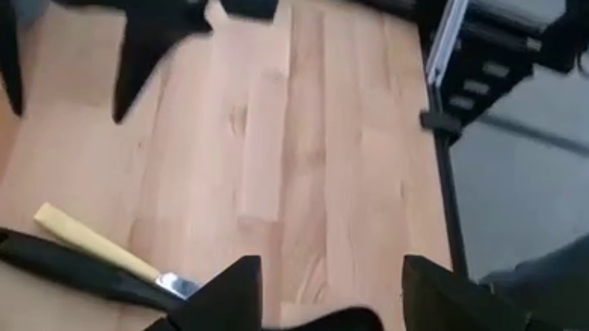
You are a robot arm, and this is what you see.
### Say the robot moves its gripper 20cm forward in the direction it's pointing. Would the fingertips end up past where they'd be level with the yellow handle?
No

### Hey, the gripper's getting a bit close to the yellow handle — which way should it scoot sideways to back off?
Right

